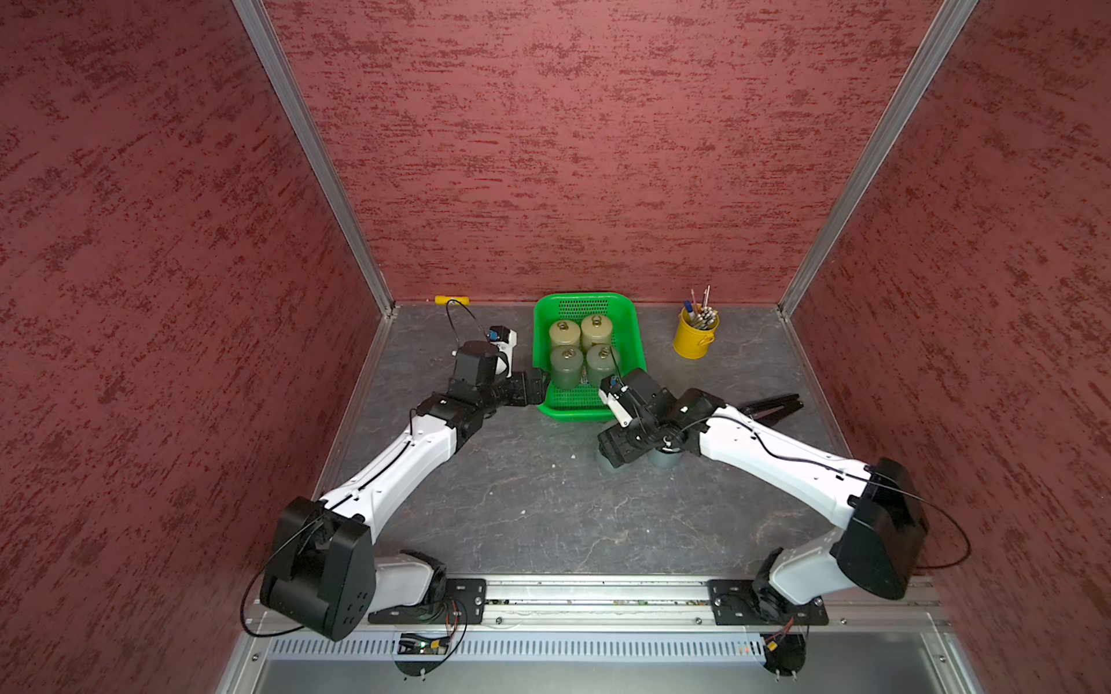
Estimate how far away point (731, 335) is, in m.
1.172
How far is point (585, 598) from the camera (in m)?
0.768
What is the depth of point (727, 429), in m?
0.534
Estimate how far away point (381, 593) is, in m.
0.523
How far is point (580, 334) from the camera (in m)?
1.063
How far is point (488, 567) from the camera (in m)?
0.794
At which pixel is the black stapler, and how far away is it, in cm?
(782, 405), 99.8 cm
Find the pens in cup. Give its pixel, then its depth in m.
(703, 317), 0.976 m
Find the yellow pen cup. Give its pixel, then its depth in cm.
(690, 341), 106.1 cm
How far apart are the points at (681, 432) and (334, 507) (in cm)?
42.0
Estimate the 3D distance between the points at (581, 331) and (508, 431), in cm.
30.4
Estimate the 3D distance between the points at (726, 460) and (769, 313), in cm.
82.1
